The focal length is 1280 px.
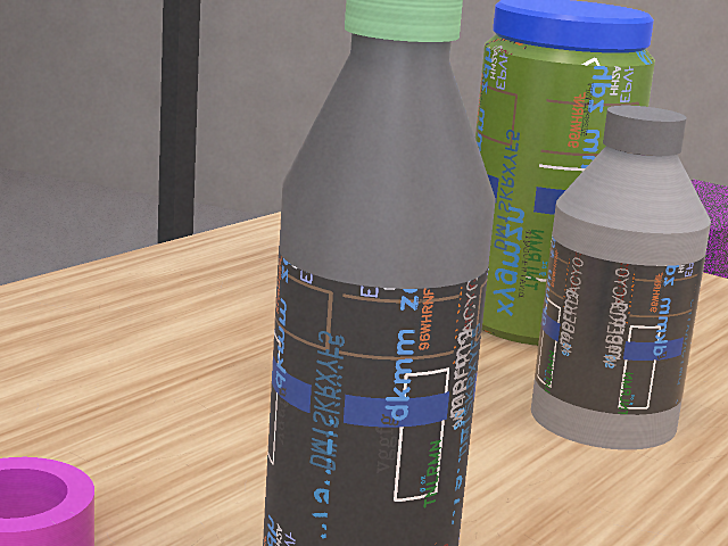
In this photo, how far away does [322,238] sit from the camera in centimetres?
32.6

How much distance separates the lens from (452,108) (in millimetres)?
328

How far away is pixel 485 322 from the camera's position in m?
0.602

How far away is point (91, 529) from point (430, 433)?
0.395ft

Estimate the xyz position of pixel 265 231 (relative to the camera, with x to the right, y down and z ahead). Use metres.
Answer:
(-0.057, -0.024, 0.745)

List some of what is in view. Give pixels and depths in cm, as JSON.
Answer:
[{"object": "bottle", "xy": [622, 289], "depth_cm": 47.7}]

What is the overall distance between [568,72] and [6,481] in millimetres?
292

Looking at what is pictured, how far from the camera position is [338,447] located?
1.115ft

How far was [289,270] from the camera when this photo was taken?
338 mm

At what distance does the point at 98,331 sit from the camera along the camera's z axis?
0.577 m

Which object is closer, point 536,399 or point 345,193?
point 345,193

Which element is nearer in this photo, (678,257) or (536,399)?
(678,257)

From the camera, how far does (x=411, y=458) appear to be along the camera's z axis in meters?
0.341

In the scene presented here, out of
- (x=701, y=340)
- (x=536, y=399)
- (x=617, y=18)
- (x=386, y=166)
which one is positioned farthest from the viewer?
(x=701, y=340)

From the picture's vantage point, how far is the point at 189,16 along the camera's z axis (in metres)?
2.828

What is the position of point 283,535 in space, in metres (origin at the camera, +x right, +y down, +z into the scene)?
(-0.022, 0.073, 0.358)

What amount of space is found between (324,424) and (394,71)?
0.095m

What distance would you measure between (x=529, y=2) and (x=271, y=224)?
0.235 meters
